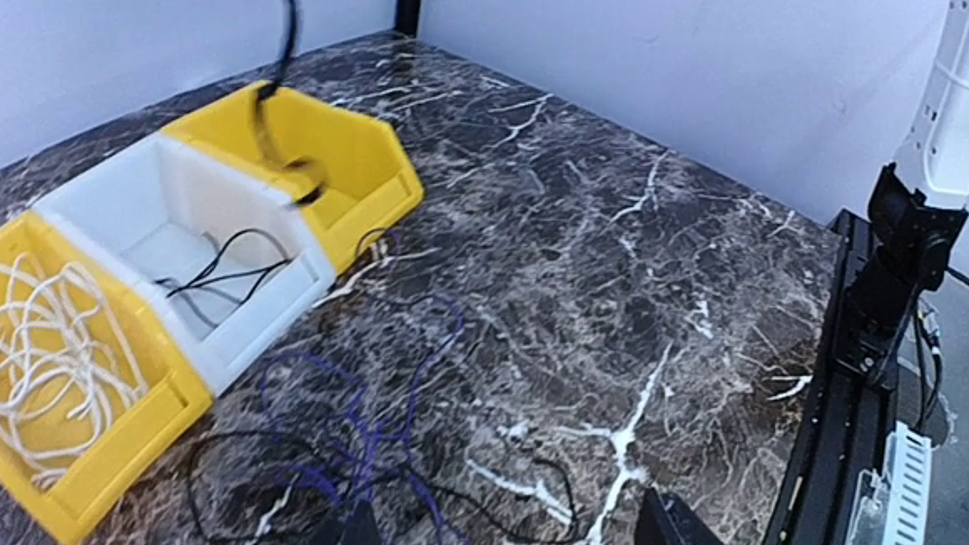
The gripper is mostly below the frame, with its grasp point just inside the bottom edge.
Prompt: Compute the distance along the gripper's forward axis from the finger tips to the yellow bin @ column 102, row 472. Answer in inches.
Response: About 3.3in.

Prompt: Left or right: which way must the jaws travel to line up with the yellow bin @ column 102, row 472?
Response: Left.

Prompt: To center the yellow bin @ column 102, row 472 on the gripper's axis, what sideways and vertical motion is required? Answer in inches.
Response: Left by 7.7in and down by 4.4in.

